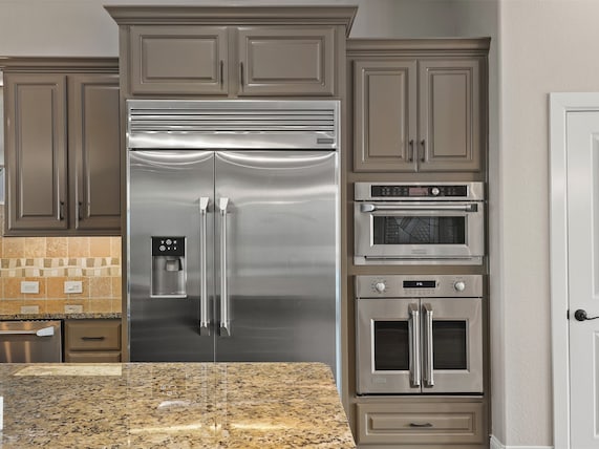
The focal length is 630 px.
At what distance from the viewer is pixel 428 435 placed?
346 centimetres

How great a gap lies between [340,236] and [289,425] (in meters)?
2.06

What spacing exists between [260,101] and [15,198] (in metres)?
1.63

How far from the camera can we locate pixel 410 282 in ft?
11.3

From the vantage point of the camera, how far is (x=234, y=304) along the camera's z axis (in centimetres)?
328

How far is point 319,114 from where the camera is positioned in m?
3.33

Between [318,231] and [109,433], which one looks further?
[318,231]

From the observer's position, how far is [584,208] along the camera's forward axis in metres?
3.34

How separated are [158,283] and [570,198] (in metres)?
2.22

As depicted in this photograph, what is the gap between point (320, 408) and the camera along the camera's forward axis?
145 centimetres

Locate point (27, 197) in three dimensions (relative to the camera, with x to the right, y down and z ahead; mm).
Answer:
(-1633, -161, 3730)

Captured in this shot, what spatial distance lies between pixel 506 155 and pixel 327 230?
1.02 m

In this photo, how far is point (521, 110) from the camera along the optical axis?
334 cm

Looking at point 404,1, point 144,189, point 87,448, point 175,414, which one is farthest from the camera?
point 404,1

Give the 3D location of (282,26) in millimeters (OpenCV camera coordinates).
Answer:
(-90, -1055, 3341)

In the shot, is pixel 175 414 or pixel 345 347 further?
pixel 345 347

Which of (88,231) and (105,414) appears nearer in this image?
(105,414)

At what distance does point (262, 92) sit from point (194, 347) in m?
1.40

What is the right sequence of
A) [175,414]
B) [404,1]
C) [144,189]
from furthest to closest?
[404,1], [144,189], [175,414]

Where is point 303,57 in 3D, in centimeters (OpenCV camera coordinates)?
(2, -89, 335)

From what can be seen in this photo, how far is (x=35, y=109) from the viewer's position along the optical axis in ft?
12.3

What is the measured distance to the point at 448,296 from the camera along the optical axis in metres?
3.46

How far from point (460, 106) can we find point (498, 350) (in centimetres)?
135
